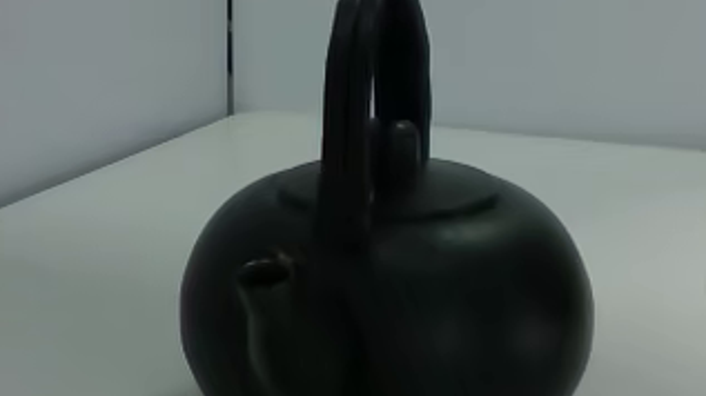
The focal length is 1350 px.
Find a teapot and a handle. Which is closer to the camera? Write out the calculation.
Teapot: pixel (386, 303), depth: about 39.1 cm
Handle: pixel (390, 25), depth: about 43.3 cm
Depths: 39.1 < 43.3
Closer: teapot
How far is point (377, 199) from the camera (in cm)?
41.4
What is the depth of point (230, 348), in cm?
41.8
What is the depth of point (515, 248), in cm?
40.8
